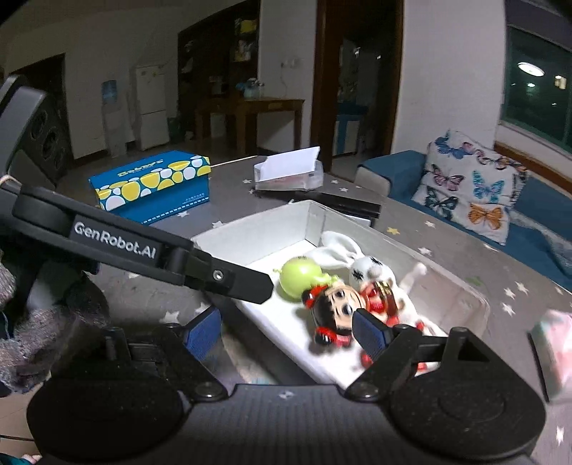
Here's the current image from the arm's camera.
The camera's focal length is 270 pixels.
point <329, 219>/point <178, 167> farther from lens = point <178, 167>
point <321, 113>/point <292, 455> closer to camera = point <292, 455>
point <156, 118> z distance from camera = 340 centimetres
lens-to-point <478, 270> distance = 35 centimetres
